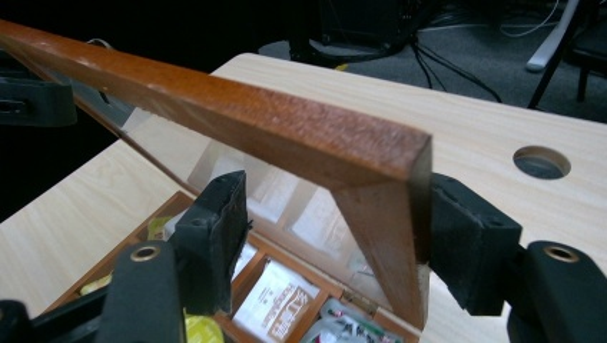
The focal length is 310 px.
**Depth-wise, point (275, 266) or point (453, 52): which comes first?**
Point (275, 266)

**From the camera's point of view, which is nearer: point (447, 62) or point (603, 225)?**
Point (603, 225)

**Point (355, 20) is how far from the camera?**
1.63 m

**Distance of point (367, 65) from the lens?**
1.66 m

**i need the depth for point (507, 265)**
0.07 m

**I want to know how far point (367, 65) is from point (507, 265).**
1.72 m

**If you measured straight from point (447, 62) to point (603, 225) with a ruler, what would you get?**
1.47 m

